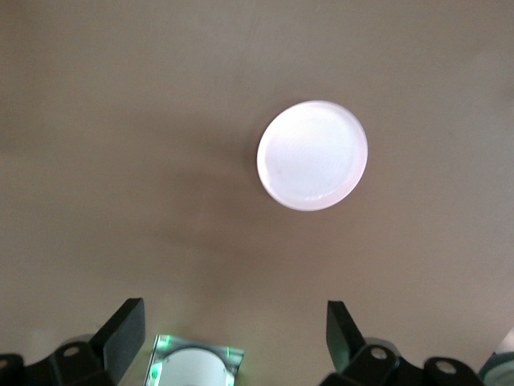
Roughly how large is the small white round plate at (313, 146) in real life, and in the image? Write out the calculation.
Real span ~ 18.8 cm
Opposite edges: (312, 100), (312, 210)
Span in pixels = 210 - 100 = 110 px
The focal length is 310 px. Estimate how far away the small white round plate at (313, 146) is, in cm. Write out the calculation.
Distance = focal length * real span / span in pixels = 310 * 18.8 / 110 = 53.0 cm
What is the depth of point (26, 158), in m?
0.508
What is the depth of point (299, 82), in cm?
49.1
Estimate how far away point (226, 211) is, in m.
0.563
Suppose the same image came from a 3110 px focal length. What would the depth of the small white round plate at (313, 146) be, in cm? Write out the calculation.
Distance = focal length * real span / span in pixels = 3110 * 18.8 / 110 = 531.5 cm
